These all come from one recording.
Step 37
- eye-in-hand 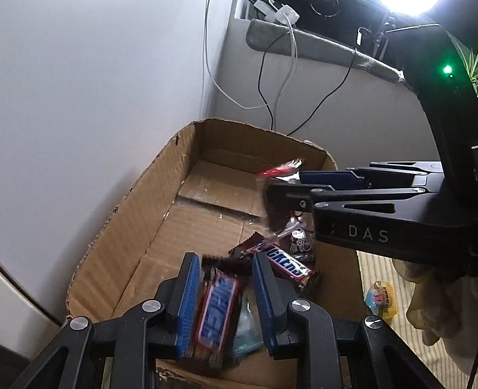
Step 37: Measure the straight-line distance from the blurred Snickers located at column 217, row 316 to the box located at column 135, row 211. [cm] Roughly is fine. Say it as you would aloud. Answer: ten centimetres
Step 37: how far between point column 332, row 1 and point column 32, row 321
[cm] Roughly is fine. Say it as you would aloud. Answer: one hundred eighty-five centimetres
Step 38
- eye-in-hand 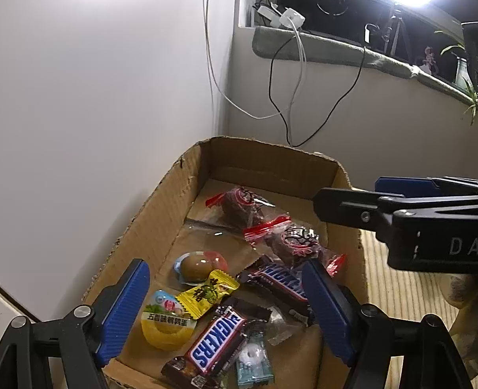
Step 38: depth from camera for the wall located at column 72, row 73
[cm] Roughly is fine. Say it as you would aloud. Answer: twelve centimetres
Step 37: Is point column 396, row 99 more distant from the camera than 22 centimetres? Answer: yes
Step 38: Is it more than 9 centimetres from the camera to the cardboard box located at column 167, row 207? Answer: yes
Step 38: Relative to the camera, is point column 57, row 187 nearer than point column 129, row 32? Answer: yes
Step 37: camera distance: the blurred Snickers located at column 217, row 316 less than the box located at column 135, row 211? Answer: yes
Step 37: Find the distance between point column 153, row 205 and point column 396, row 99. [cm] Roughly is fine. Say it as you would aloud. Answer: sixty-six centimetres
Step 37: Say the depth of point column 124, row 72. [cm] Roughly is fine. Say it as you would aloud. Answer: eighteen centimetres
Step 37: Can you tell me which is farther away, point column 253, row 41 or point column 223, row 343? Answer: point column 253, row 41
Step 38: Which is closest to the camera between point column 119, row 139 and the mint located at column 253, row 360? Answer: the mint located at column 253, row 360
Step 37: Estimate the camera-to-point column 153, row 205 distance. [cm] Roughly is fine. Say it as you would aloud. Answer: twenty centimetres
